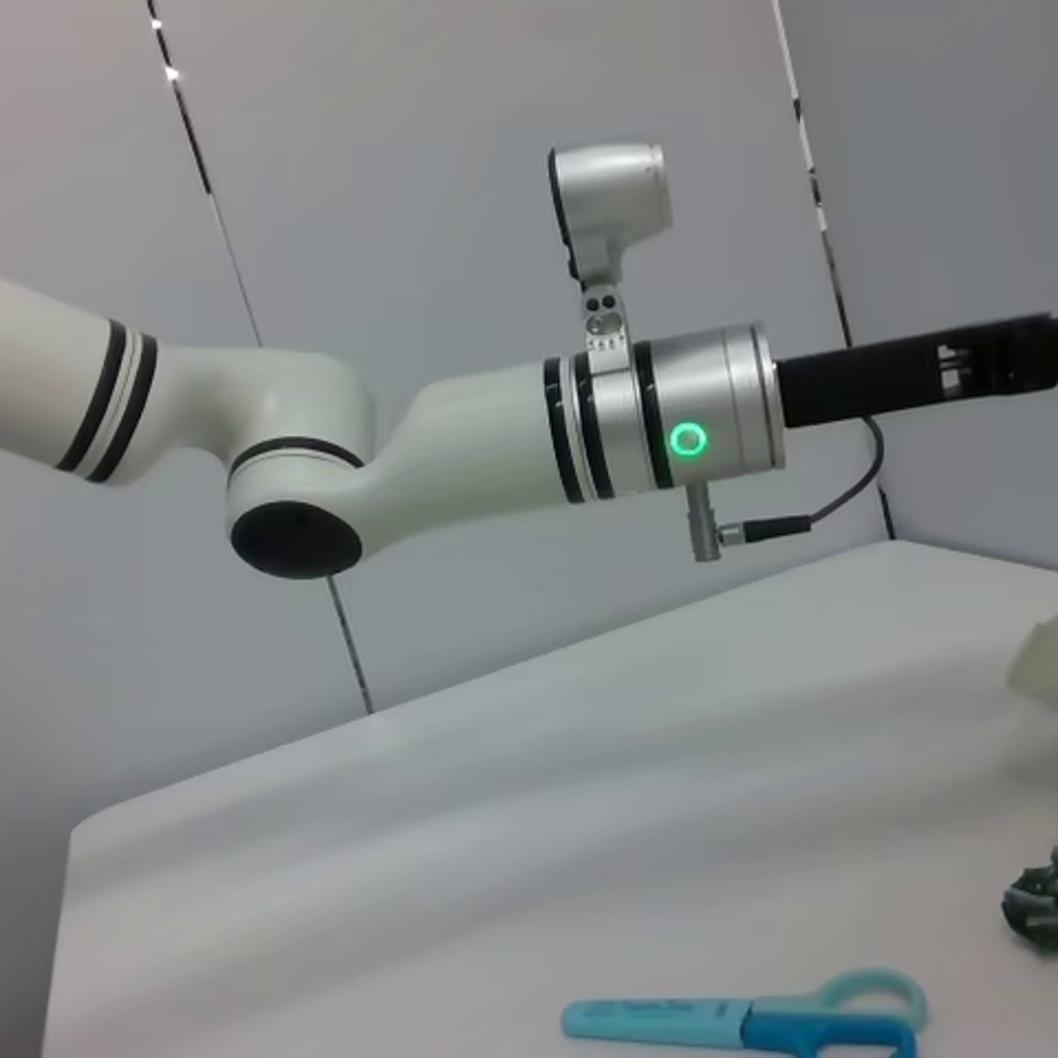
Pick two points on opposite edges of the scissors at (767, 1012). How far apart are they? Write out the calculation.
Actual size ≈ 12.2 cm
Endpoints: (563, 1012), (926, 1012)
Size in the image = 926 − 563 = 363 px
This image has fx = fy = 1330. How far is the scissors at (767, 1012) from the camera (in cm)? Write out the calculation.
Depth = focal length × actual size ÷ size in the image = 1330 × 12.2 ÷ 363 = 44.7 cm
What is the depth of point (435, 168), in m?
0.878
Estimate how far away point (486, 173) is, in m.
0.885
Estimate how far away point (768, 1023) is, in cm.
42.8
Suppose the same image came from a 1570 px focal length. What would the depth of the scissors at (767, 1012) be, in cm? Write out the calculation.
Depth = focal length × actual size ÷ size in the image = 1570 × 12.2 ÷ 363 = 52.8 cm
